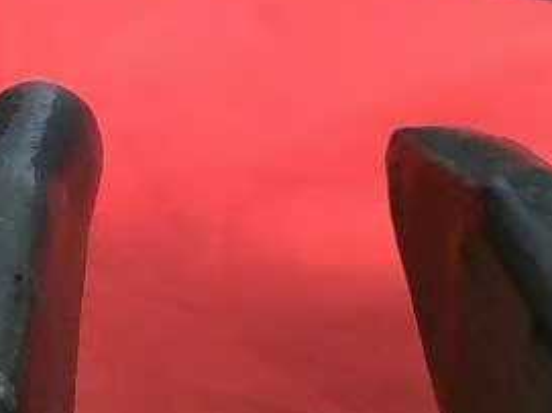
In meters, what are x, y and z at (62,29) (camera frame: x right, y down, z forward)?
(-0.052, -0.043, 0.193)

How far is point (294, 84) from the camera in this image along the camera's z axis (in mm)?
189

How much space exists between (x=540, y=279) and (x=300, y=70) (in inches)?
5.02

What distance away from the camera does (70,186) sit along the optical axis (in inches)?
3.27

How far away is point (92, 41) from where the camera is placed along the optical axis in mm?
191

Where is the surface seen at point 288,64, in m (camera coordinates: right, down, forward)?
(0.003, -0.033, 0.192)

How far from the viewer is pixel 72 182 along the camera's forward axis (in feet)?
0.277

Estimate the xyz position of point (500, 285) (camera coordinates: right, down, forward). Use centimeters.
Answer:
(1.9, 0.7, 7.5)

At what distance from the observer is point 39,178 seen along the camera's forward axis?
7.6 cm

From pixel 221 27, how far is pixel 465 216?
0.124 meters

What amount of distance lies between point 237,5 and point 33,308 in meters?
0.148

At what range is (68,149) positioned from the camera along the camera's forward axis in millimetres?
86

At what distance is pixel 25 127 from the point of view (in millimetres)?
84

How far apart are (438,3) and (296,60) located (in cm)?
3.7

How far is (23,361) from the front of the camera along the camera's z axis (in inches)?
2.39

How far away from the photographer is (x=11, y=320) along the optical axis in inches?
2.42
